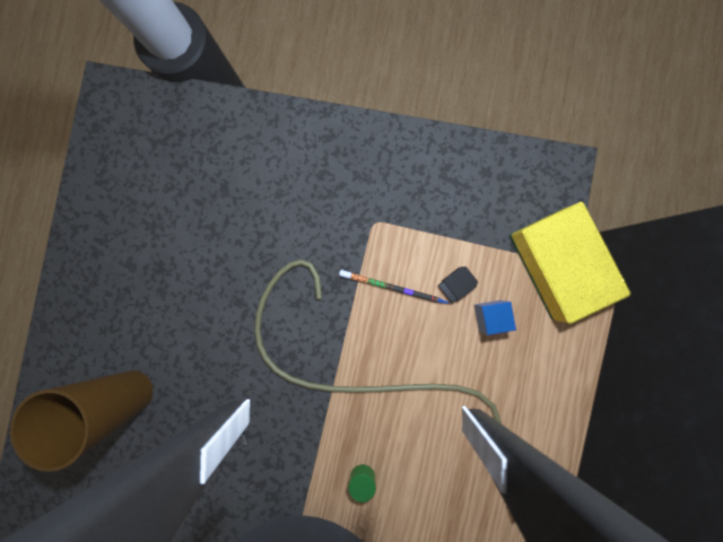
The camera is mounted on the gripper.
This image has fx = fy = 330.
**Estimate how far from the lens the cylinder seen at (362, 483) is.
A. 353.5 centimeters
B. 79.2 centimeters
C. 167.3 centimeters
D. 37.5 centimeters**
D

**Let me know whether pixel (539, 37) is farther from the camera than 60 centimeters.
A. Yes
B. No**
A

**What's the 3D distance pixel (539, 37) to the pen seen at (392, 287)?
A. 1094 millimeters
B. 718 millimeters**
A

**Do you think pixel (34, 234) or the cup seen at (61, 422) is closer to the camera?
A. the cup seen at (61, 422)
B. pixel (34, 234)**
A

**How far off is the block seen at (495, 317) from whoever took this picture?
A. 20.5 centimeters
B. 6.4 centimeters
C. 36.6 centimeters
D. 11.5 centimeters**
C

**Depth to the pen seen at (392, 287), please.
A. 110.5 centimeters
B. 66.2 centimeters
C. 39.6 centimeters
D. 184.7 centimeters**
C

